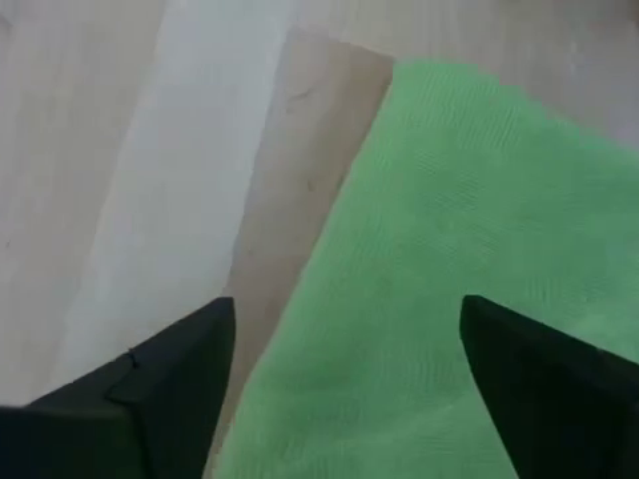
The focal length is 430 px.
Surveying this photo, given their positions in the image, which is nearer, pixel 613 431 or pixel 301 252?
pixel 613 431

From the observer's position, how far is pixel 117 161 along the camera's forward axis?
144mm

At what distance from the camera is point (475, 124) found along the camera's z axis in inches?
6.81

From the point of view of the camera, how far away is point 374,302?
154mm

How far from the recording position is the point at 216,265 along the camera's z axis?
145mm

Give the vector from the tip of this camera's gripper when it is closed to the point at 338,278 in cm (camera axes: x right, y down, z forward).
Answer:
(-0.1, -0.6, 4.3)

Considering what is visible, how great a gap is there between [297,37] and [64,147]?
0.093 metres

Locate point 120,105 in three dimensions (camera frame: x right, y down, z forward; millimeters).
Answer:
(-69, -46, 147)

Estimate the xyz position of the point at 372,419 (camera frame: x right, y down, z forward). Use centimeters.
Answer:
(1.8, 6.2, 14.6)

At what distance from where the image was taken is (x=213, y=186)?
14.9 centimetres

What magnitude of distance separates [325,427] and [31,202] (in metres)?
0.121

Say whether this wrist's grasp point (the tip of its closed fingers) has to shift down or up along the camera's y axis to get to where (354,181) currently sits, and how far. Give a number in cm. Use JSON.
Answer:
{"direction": "up", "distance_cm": 4.1}

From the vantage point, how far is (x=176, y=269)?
0.465 feet

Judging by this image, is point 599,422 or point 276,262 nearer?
point 599,422

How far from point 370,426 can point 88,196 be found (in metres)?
0.122

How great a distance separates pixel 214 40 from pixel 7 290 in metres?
0.110

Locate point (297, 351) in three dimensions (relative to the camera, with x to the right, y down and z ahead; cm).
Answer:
(-0.8, 3.8, 14.5)

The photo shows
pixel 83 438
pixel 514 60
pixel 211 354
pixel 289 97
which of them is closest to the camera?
pixel 83 438

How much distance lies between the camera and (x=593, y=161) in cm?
18.0

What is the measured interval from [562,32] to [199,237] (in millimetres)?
180

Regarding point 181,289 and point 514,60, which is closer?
point 181,289

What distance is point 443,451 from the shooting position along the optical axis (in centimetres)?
14.8

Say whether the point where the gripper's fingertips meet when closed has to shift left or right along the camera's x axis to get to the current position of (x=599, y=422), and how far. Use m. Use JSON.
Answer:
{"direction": "right", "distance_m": 0.033}

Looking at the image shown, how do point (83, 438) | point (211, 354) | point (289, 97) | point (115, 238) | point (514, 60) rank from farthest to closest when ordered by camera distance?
point (514, 60), point (289, 97), point (115, 238), point (211, 354), point (83, 438)

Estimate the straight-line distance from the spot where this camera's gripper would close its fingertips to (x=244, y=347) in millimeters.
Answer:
49

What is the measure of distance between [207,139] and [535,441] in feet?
0.426

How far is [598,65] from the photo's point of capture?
19.3 cm
